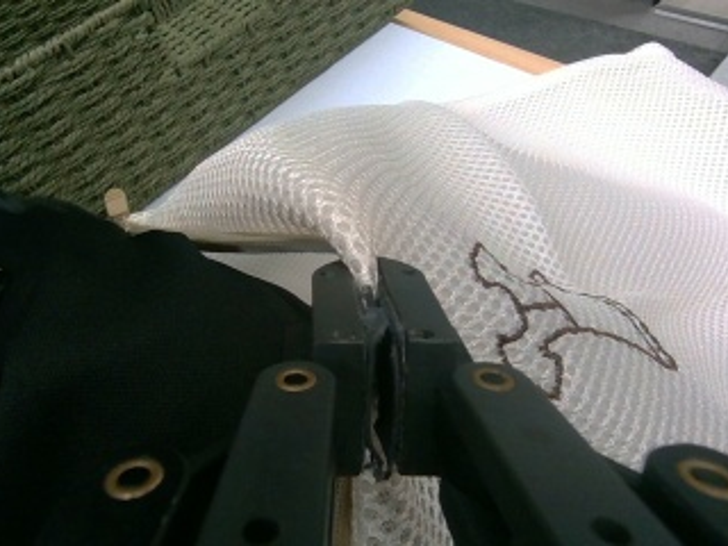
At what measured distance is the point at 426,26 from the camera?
0.410m

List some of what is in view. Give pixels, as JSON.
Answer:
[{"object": "white mesh laundry bag", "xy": [567, 214]}]

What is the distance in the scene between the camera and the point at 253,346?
4.91 inches

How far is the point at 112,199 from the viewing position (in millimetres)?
306

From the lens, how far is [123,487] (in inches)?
2.17

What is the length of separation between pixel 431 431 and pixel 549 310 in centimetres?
11.2

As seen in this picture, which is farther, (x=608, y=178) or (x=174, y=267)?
(x=608, y=178)

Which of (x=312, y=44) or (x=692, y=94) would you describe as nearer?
(x=692, y=94)

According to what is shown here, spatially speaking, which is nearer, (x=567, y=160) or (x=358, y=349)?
(x=358, y=349)

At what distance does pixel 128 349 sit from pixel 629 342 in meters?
0.167

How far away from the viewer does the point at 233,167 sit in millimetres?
160

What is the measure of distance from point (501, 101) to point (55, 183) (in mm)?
281

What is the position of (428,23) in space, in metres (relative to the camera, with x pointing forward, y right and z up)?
(0.413, 0.053, 0.206)

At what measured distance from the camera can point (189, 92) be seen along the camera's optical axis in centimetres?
31.0

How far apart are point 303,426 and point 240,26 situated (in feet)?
1.031

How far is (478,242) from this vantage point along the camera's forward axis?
186mm

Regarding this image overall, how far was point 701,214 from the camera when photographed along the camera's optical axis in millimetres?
285

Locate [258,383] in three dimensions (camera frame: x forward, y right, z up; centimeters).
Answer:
(7.1, -1.5, -1.6)
